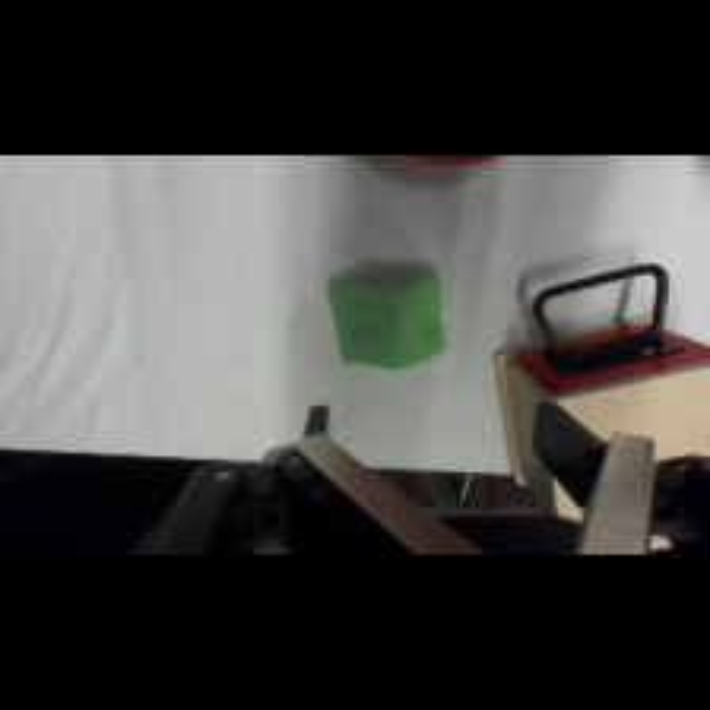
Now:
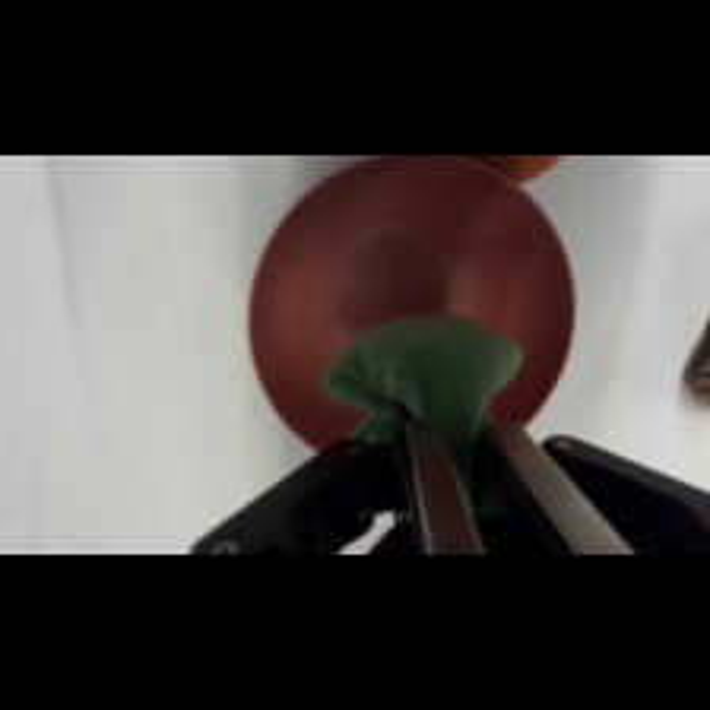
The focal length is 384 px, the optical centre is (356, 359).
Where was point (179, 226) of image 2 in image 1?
out of view
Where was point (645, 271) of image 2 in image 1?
out of view
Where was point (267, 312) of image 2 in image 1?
out of view
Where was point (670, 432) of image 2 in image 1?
[683, 196]
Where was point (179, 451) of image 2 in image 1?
[240, 190]
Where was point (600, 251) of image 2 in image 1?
out of view
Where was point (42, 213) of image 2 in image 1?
out of view
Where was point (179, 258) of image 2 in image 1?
out of view
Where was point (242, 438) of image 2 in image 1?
[296, 180]
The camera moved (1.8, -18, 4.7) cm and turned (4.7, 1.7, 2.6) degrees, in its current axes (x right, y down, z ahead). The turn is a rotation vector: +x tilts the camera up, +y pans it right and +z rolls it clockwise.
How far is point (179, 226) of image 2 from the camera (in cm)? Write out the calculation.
Match in image 1: out of view, so can't triangulate
Estimated depth ≈ 24.4 cm
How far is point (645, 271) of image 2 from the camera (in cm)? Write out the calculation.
Match in image 1: out of view, so can't triangulate
Estimated depth ≈ 26.4 cm
